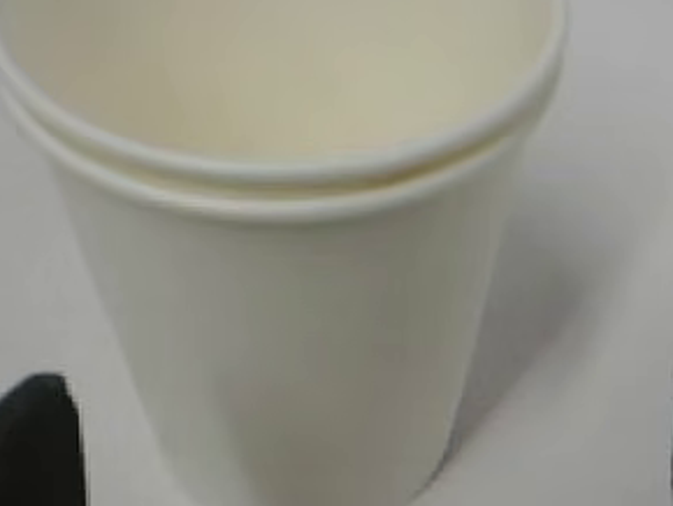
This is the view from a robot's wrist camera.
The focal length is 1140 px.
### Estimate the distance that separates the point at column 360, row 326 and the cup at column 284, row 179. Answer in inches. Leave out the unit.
1.3

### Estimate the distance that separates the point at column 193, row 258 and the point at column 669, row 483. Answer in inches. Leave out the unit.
4.0

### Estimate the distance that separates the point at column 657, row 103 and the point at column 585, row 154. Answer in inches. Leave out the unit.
1.1

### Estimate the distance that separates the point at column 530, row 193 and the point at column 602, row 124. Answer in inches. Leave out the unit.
1.3

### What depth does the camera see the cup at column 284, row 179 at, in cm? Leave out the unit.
12.2

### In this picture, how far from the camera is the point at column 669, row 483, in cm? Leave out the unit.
19.4

